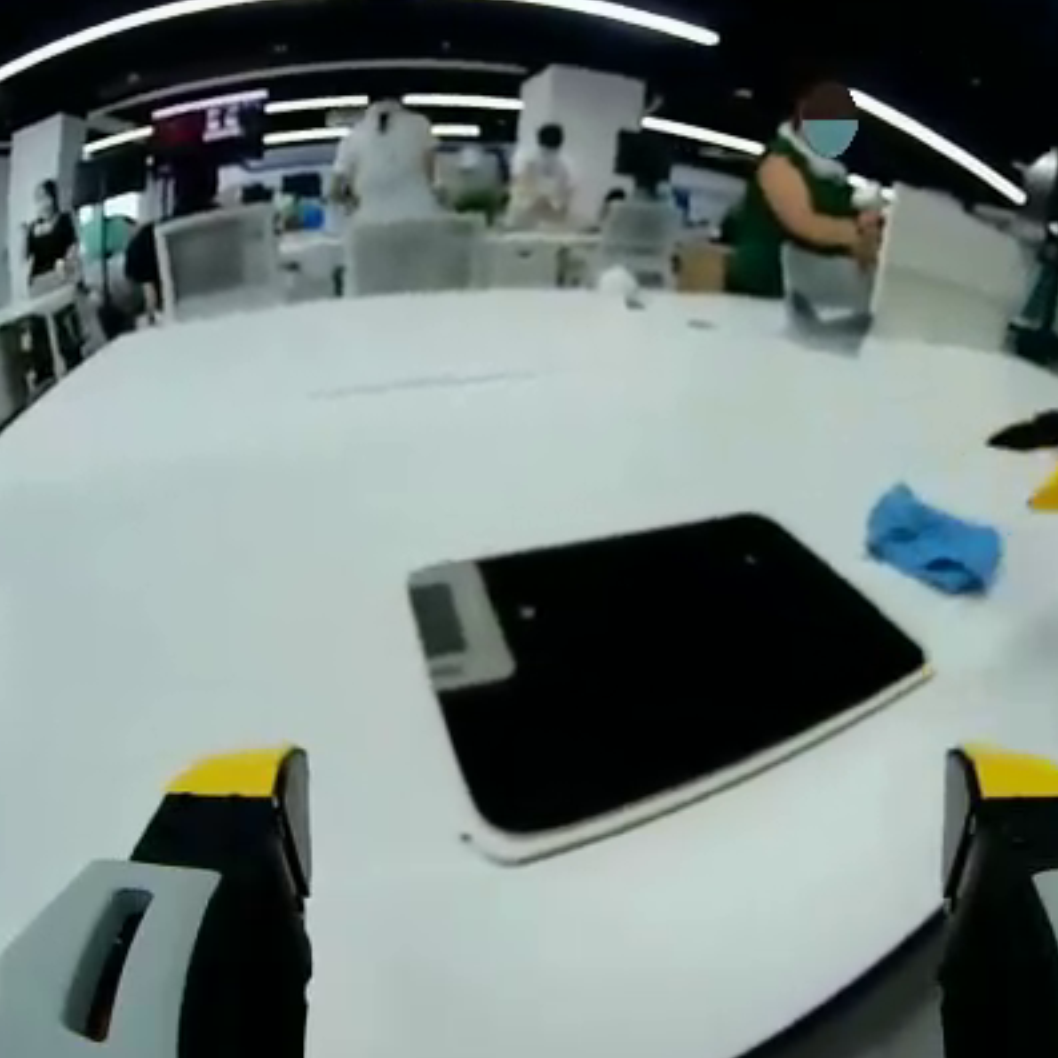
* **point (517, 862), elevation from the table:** 0.00 m
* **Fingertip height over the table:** 0.08 m
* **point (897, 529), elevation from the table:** 0.02 m
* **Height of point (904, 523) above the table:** 0.02 m
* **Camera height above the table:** 0.18 m
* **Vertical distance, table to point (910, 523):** 0.02 m
